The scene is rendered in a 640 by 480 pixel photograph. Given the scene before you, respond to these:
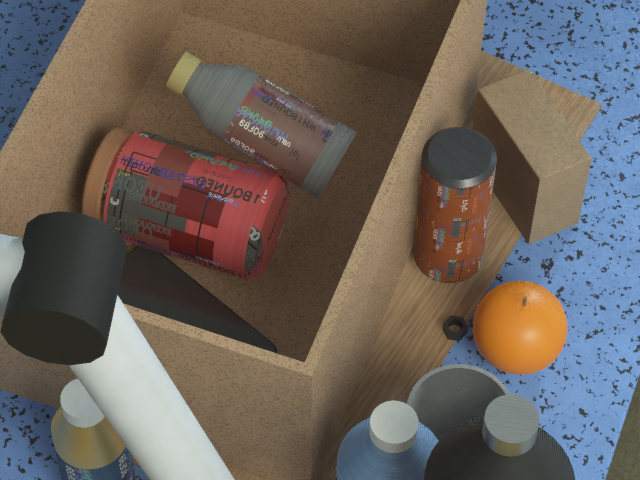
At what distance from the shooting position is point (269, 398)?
1.298 m

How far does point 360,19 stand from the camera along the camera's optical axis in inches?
61.20

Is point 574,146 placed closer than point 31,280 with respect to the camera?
No

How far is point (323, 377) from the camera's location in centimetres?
129.6

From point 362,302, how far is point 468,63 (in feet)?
0.795

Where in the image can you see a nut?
(457, 322)

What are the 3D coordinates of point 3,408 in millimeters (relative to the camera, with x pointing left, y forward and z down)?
(229, 1432, 122)

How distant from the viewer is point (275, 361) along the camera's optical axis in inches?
49.55

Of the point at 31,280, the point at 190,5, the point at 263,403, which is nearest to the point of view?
the point at 31,280

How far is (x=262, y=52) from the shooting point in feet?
5.277

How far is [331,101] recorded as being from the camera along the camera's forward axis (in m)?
1.582

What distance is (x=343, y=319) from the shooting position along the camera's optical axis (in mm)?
1303

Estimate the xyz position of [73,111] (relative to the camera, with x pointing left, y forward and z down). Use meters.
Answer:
(0.180, 1.443, -0.094)

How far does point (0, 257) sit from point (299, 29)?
2.074 feet

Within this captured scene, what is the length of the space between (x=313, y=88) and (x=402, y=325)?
0.229 m

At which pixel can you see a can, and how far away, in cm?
(454,204), 139.9 cm

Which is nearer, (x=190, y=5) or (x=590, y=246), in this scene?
(x=590, y=246)

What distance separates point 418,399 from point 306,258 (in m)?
0.194

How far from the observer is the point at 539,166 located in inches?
56.85
